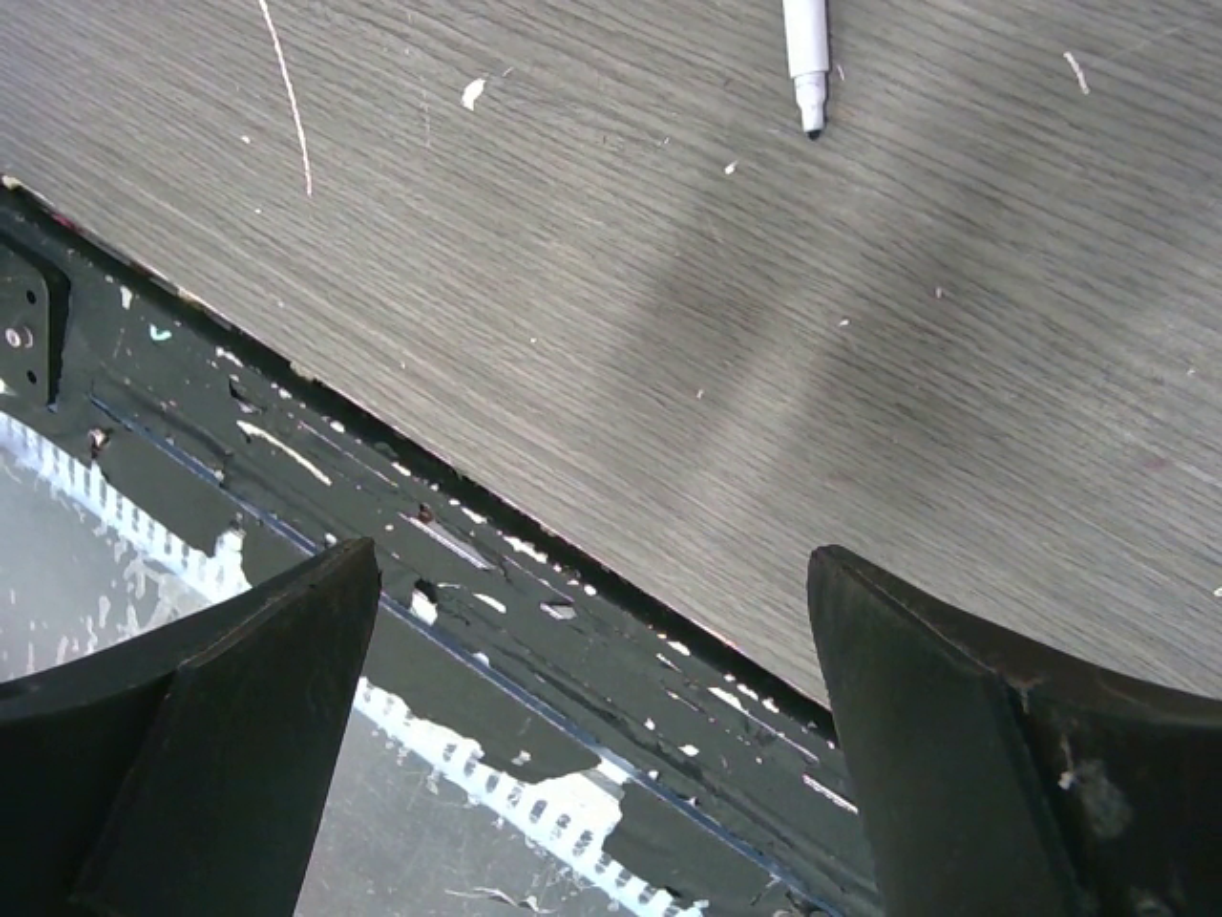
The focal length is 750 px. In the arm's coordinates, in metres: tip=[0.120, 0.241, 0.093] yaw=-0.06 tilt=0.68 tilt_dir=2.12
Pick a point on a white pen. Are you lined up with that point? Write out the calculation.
White pen: at (799, 39)
Spot straight below the gripper: (713, 443)
Offset right in the image ≈ 0.019 m
Offset up in the image ≈ 0.103 m
Image right, in the arm's axes = (cos(yaw), sin(yaw)) = (cos(-0.06), sin(-0.06)) = (0.998, -0.060)
Image up, in the arm's axes = (-sin(yaw), cos(yaw)) = (0.060, 0.998)
Move = offset right × image right + offset up × image up = 0.019 × (0.998, -0.060) + 0.103 × (0.060, 0.998) = (0.025, 0.102) m
Goal = tip + move = (0.120, 0.241) + (0.025, 0.102) = (0.145, 0.343) m
Distance to move = √(0.025² + 0.102²) = 0.105 m
Lined up (within 0.02 m)? 0.105 ≥ 0.02, so no
